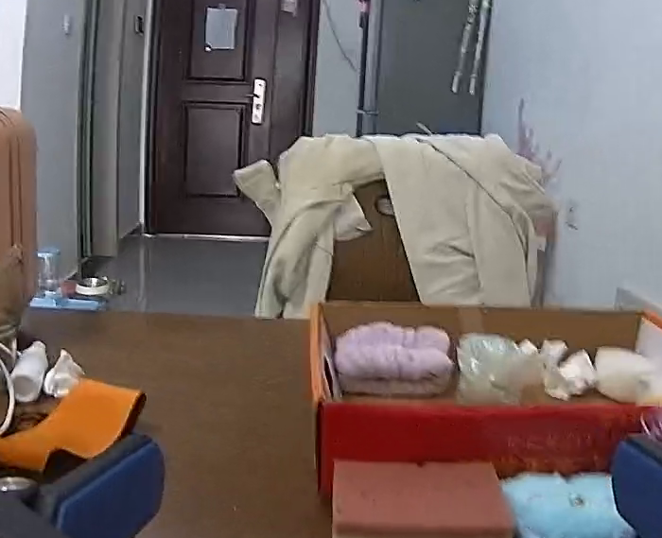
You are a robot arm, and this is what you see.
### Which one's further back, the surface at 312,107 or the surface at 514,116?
the surface at 312,107

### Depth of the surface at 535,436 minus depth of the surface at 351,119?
-14.1 ft

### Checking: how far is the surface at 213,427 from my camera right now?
1.7 ft

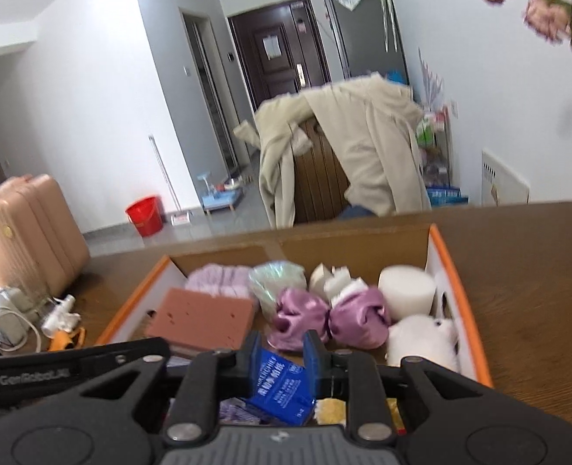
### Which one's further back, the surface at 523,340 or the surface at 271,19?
the surface at 271,19

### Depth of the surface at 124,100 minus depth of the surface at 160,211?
-1.6 ft

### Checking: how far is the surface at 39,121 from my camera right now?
8.5 ft

